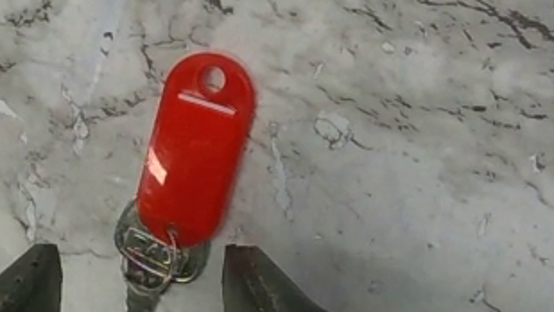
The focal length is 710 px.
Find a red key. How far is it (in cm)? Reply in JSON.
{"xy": [203, 119], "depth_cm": 16.6}
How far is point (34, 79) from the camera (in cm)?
19.1
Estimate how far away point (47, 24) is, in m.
0.19
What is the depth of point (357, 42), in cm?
15.3
